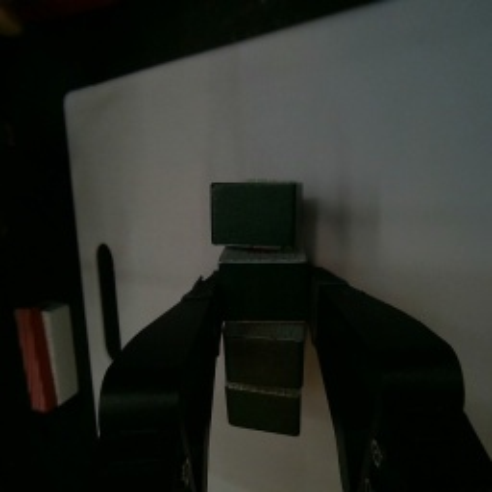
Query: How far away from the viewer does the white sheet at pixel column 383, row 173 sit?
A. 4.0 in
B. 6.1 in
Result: B
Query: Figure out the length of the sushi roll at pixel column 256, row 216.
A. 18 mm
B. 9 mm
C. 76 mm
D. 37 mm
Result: D
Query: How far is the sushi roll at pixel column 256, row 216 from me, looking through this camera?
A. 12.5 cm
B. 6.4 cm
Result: A
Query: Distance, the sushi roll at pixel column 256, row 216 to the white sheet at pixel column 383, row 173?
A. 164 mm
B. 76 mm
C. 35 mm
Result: B
